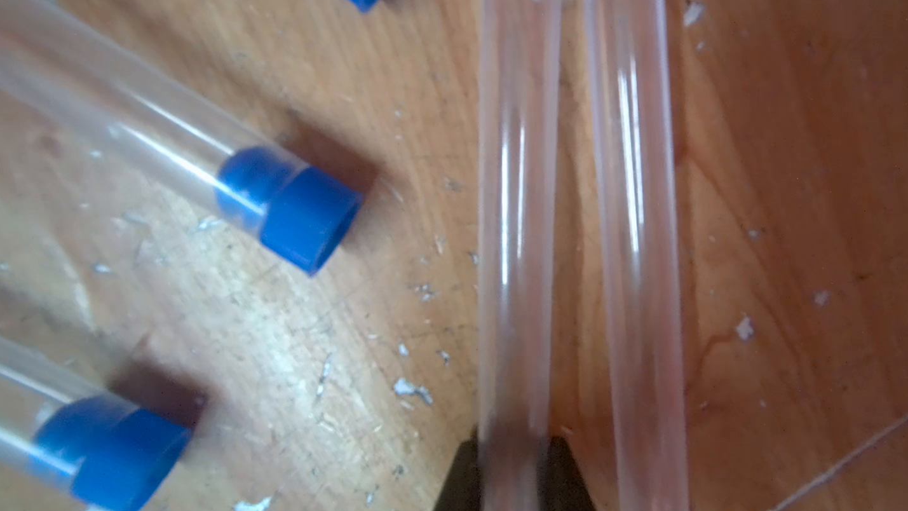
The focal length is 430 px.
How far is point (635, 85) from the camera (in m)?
0.085
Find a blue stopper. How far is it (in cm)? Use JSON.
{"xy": [126, 444], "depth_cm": 8.0}
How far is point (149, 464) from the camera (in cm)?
8.1
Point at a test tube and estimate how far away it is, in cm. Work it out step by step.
Location: (88, 87)
Opposite edges: (91, 141), (142, 60)
Size in the image = √((142 - 91)² + (141 - 60)²) = 96 px
Actual size ≈ 1.8 cm
Distance = focal length × actual size / size in the image = 430 × 1.8 / 96 = 8.1 cm
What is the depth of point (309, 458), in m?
0.097
